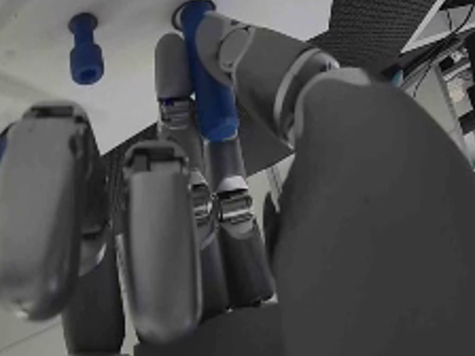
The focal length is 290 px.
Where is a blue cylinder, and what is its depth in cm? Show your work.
Location: (85, 58)
Edge pixels: (84, 13), (87, 83)
Span in the image = √((87 - 84)² + (83 - 13)²) = 70 px
Real span ≈ 2.2 cm
Distance = focal length × real span / span in the image = 290 × 2.2 / 70 = 9.1 cm
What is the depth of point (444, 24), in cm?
50.3
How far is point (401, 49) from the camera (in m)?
0.458
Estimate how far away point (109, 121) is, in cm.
18.6
